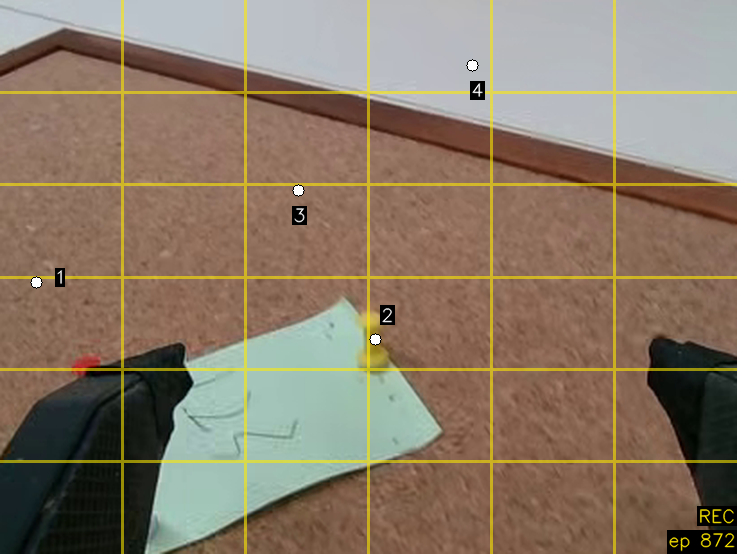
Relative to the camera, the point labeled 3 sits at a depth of 9.4 inches.
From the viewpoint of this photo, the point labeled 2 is 6.7 inches away.
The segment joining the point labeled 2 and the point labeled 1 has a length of 4.3 inches.
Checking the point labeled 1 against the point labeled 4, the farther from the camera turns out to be the point labeled 4.
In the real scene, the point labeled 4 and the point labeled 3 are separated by 5.1 inches, point to point.
